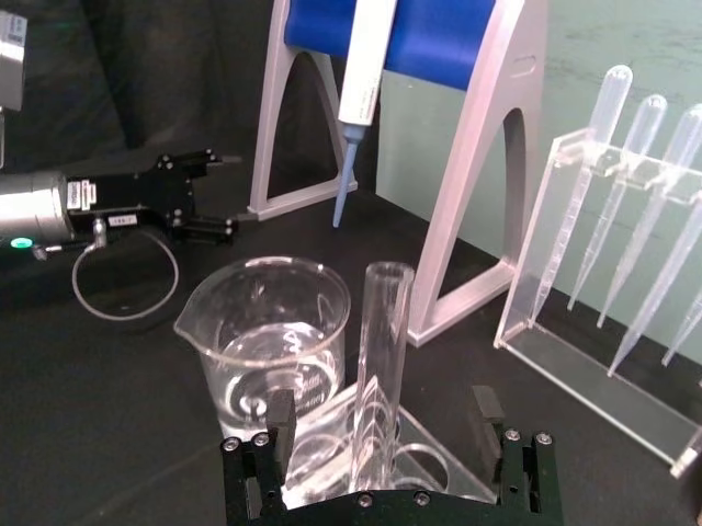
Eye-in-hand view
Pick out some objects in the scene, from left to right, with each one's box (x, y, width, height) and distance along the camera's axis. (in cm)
1. glass beaker: [174, 256, 176, 185], 30.2 cm
2. white micropipette: [332, 0, 65, 228], 32.8 cm
3. clear acrylic pipette rack: [495, 129, 207, 347], 32.7 cm
4. clear plastic pipette: [530, 65, 103, 256], 25.0 cm
5. clear plastic pipette: [567, 94, 100, 216], 24.5 cm
6. clear plastic pipette: [597, 104, 105, 224], 23.9 cm

